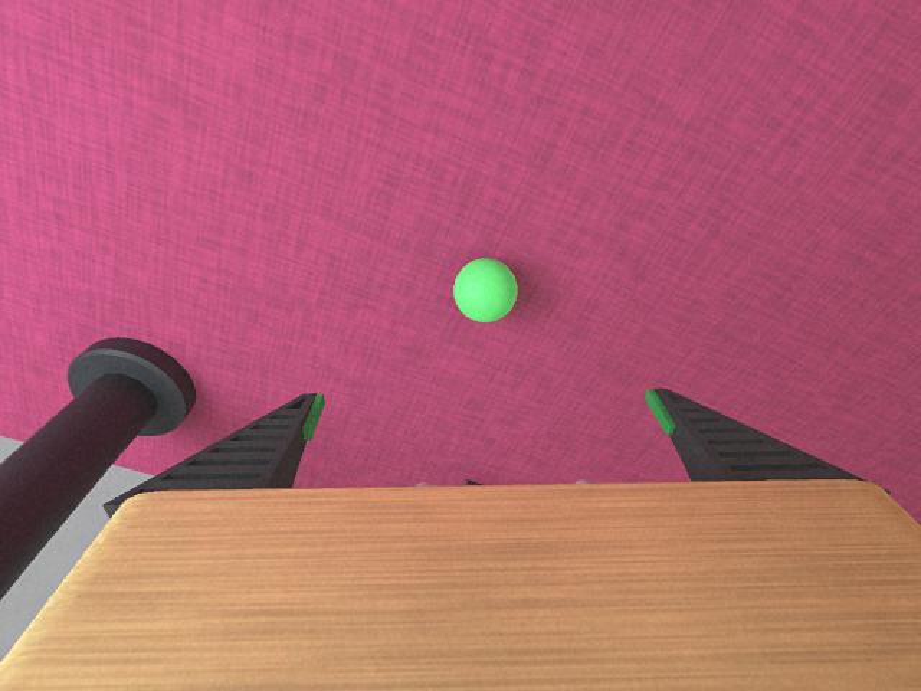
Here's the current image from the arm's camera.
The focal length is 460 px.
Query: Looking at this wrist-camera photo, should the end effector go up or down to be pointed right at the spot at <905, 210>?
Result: Up, in the image.
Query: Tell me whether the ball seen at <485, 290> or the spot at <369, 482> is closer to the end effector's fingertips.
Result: The ball seen at <485, 290> is nearer.
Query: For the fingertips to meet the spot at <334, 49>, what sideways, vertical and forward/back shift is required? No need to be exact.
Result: Move the gripper 8 centimetres left, 10 centimetres up and 18 centimetres forward.
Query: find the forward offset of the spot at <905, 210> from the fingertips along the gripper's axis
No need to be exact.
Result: Around 17 centimetres to go.
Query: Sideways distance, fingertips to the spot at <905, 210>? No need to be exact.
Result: My estimate is 28 centimetres right.
